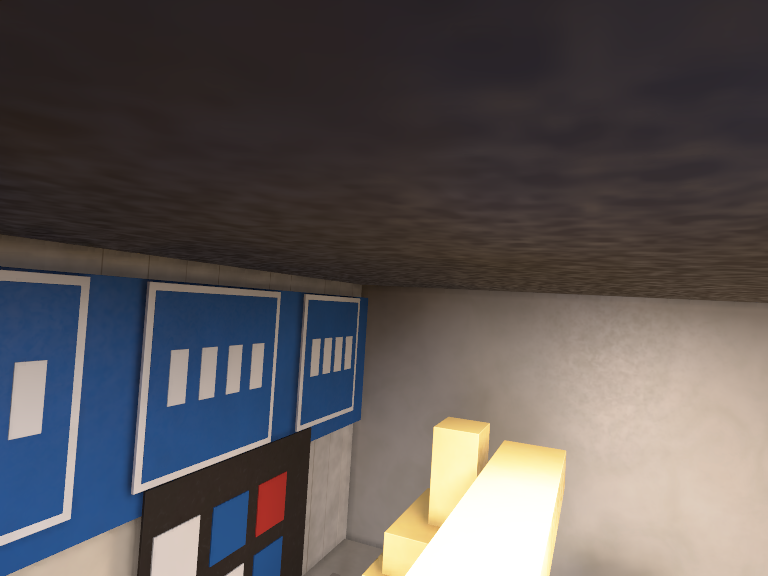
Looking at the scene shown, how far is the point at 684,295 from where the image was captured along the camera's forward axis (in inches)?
98.55

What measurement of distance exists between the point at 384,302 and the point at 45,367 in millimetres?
2429

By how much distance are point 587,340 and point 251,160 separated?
2.988 metres

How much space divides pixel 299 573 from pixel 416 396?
133.1 centimetres

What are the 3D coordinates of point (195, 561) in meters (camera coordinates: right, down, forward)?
(-0.802, 1.164, 2.065)

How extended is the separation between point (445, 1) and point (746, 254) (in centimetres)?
99.5

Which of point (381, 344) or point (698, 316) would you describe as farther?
point (381, 344)

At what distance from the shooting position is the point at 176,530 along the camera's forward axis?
1962 millimetres

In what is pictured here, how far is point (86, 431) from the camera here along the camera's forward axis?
162.6 cm

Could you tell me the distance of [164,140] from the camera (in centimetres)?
45.4

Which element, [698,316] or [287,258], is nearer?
[287,258]

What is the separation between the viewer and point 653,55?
257 millimetres

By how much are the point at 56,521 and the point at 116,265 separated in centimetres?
87.0

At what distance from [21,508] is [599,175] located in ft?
5.740

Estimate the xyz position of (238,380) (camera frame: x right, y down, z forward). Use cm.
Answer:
(-67.7, 43.0, 225.7)

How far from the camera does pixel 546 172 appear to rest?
0.481 m

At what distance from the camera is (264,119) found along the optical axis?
15.14 inches

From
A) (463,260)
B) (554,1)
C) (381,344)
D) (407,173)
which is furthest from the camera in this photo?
(381,344)

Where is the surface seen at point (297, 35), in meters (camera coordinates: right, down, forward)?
(-0.046, -0.135, 0.259)

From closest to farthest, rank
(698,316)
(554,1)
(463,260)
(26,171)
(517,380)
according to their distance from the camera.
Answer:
1. (554,1)
2. (26,171)
3. (463,260)
4. (698,316)
5. (517,380)

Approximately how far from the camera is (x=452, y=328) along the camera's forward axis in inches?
135.36

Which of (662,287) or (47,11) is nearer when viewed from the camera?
(47,11)

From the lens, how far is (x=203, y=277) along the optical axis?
2.229m
